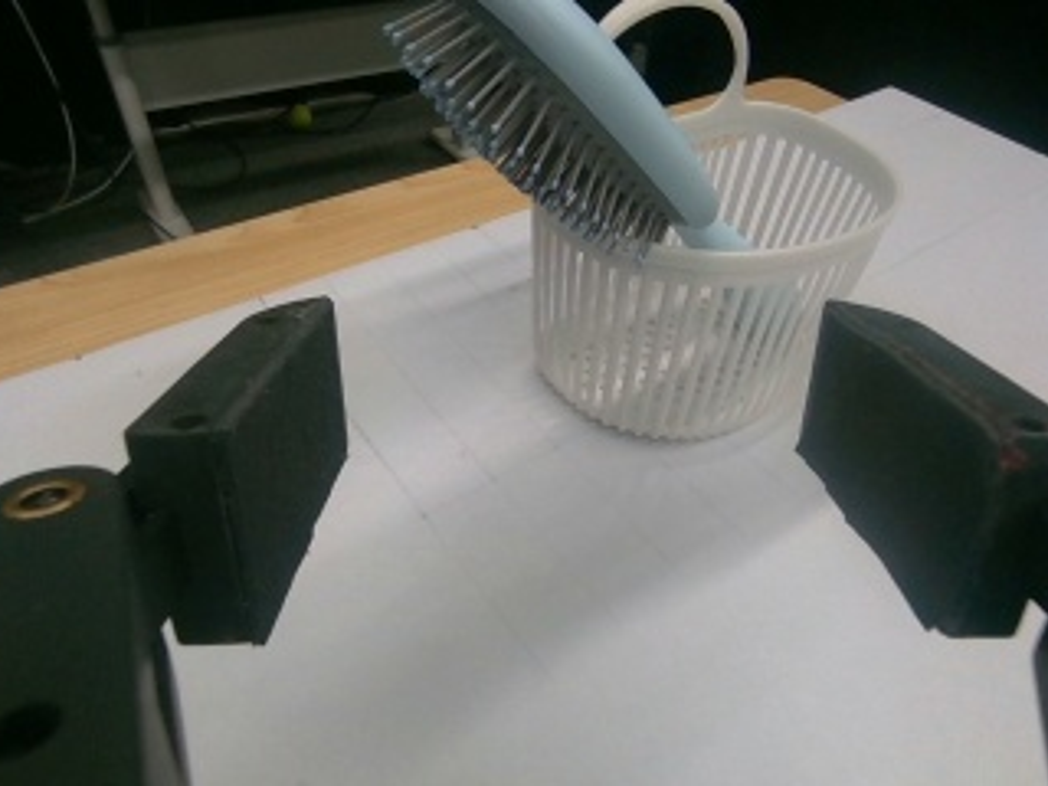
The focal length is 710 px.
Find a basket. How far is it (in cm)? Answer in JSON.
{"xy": [676, 332], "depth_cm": 24.1}
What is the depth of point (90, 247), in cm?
147.8
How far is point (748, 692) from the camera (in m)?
0.216
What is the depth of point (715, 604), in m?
0.236
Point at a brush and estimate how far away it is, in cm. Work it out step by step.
Location: (532, 86)
Edge pixels: (512, 182), (641, 77)
Apparent size = √((641 − 512)² + (182 − 77)²) = 166 px
Physical size ≈ 4.2 cm
Depth = focal length × physical size ÷ apparent size = 710 × 4.2 ÷ 166 = 18.0 cm
